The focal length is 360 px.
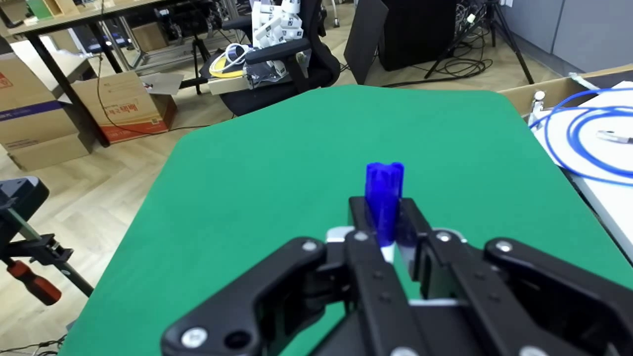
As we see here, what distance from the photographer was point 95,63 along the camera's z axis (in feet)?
9.96

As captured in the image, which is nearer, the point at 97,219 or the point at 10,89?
the point at 97,219

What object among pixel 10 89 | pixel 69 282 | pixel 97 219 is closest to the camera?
pixel 69 282

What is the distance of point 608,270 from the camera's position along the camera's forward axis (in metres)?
0.41

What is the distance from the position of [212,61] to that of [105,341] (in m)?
1.57

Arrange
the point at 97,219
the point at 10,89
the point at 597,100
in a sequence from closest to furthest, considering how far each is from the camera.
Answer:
the point at 597,100 → the point at 97,219 → the point at 10,89

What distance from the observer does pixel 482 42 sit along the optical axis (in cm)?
274.2

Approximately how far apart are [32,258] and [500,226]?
25.76 inches

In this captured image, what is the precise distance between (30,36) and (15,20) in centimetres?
17.8

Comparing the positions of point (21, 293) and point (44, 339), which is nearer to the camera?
point (44, 339)

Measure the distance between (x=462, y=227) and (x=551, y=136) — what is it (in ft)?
0.96

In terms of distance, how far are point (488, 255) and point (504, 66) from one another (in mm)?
2727

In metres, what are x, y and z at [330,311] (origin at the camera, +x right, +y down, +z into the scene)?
(0.014, 0.158, 0.433)

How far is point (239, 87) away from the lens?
5.421ft

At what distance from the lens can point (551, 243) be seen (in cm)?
45.1

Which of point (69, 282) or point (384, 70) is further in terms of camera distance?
point (384, 70)

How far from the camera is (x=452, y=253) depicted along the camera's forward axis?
11.5cm

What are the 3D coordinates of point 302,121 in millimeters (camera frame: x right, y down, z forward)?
(-33, -124, 772)

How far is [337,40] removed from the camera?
11.452ft

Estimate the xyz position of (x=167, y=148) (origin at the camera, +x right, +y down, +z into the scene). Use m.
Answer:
(-0.975, -0.202, 2.350)

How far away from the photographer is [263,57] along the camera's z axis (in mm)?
1457

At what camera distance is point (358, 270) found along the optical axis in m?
0.10

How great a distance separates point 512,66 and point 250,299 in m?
2.79
